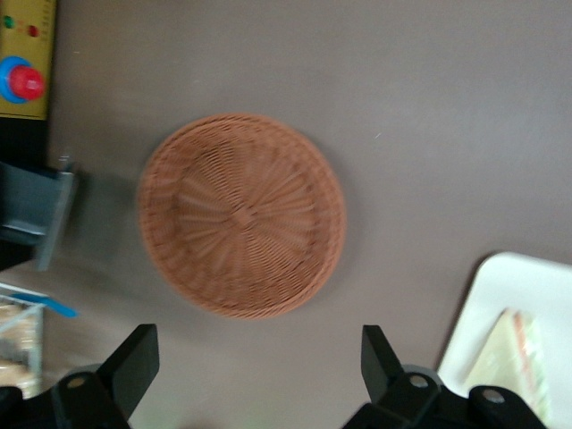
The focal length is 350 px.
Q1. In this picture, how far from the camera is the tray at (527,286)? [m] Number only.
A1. 0.501

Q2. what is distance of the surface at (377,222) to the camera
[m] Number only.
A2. 0.509

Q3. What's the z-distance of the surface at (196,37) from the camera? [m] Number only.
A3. 0.475

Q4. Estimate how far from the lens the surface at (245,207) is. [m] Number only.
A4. 0.509

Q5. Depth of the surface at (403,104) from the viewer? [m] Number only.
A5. 0.463

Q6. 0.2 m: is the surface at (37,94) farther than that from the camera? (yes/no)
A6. yes

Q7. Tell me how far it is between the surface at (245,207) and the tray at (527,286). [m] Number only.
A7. 0.427

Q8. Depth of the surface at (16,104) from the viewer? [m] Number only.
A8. 0.455

